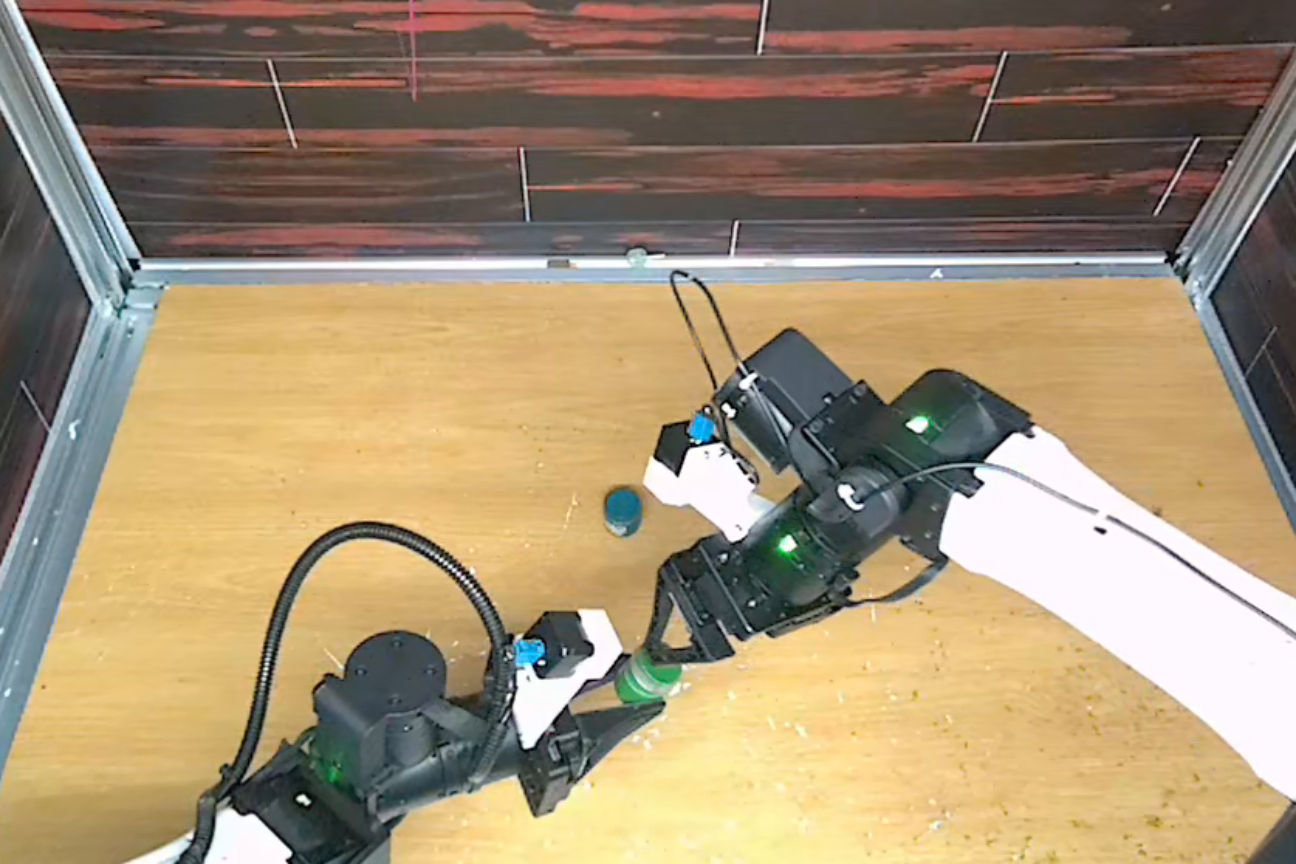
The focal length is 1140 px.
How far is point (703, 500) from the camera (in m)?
0.713
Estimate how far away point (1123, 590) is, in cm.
48.8
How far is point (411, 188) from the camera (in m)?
1.177
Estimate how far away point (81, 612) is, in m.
0.984
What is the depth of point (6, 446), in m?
1.062
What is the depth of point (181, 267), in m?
1.265
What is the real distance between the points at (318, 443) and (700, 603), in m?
0.541
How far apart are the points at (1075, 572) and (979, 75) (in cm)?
68.2
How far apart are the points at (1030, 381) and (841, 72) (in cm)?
36.3
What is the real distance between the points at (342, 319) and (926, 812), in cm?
73.1
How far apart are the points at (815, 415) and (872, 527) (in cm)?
7.6
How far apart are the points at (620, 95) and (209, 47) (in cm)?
38.0
